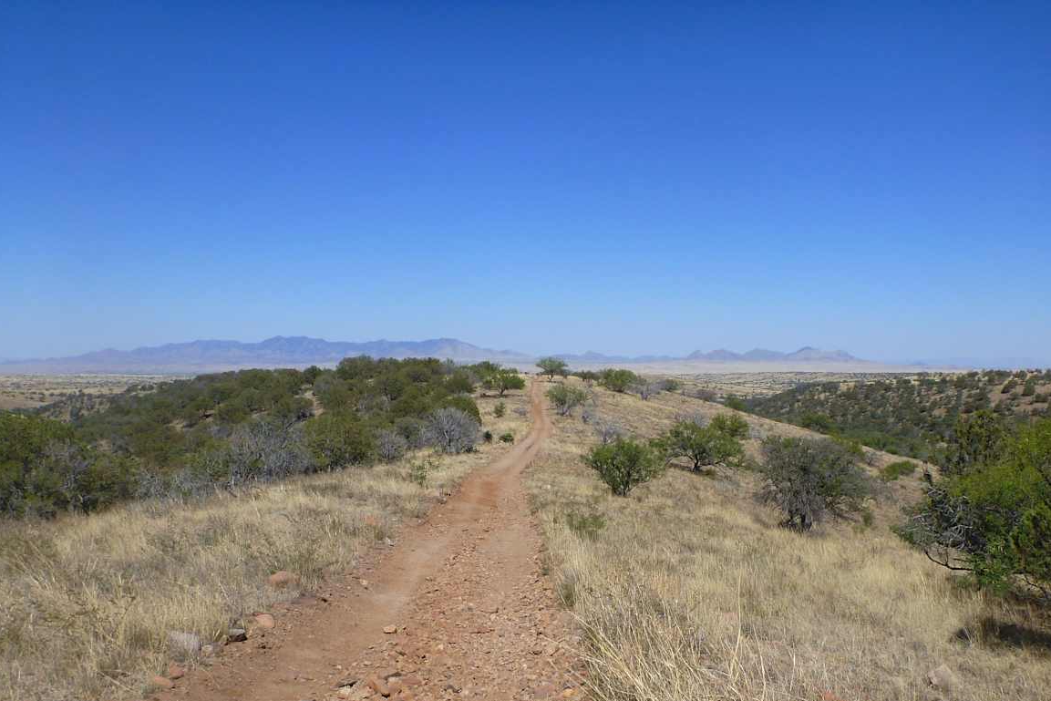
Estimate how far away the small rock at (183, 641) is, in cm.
523.2
